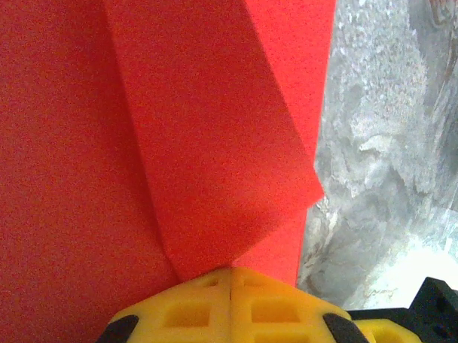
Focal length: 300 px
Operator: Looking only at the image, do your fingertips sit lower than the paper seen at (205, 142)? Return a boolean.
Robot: true
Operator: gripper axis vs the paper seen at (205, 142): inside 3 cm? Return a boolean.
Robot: false
